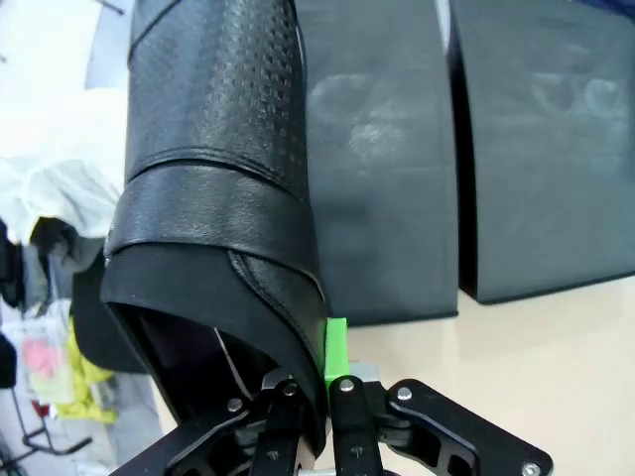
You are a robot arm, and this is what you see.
1. Checking: how far is the shoe at (219, 149) from my camera right now? Report lengths in millimeters. Format: JSON
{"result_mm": 97}
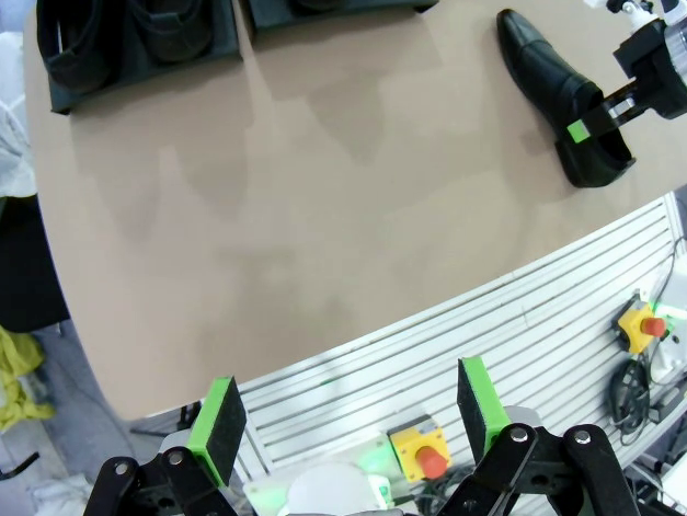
2. Checking: how far is the ribbed metal rail at (506, 346) from my camera right now? Report lengths in millimeters. Format: JSON
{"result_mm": 614}
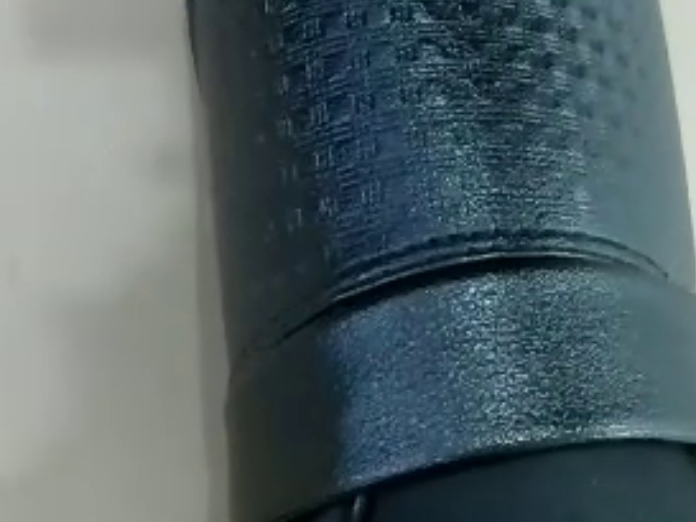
3. Checking: how far is point (557, 350) from my camera right now? Report lengths in millimeters. Format: JSON
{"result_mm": 101}
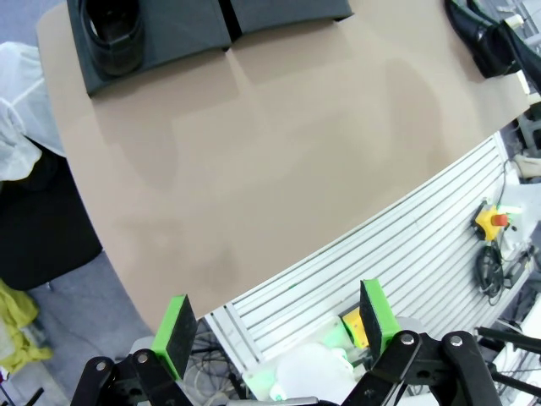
4. Checking: how far is point (471, 267) from my camera right now? Report lengths in millimeters. Format: JSON
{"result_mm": 759}
